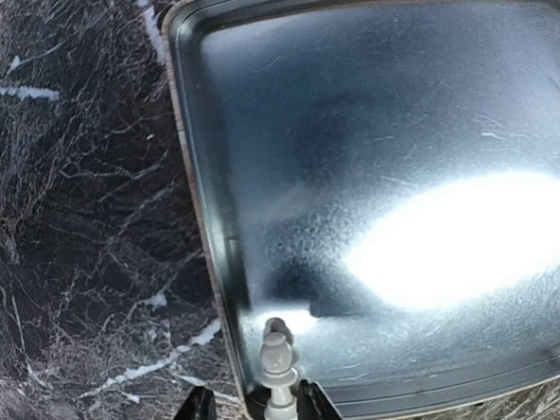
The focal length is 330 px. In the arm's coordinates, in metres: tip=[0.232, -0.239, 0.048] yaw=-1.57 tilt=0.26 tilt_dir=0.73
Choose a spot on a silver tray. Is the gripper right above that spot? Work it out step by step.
Silver tray: at (380, 112)
Where the gripper would land: (267, 355)
Error right in the image ≈ 0.038 m
Error up in the image ≈ 0.087 m
Image right, in the arm's axes = (cos(yaw), sin(yaw)) = (cos(-1.57), sin(-1.57)) = (0.001, -1.000)
Image up, in the arm's axes = (-sin(yaw), cos(yaw)) = (1.000, 0.001)
Move = error right · image right + error up · image up = 0.038 · (0.001, -1.000) + 0.087 · (1.000, 0.001) = (0.087, -0.038) m
New position = tip + move = (0.232, -0.239) + (0.087, -0.038) = (0.319, -0.277) m
Length of the move = √(0.087² + (-0.038)²) = 0.095 m
Lined up (within 0.02 m)? 0.095 ≥ 0.02, so no
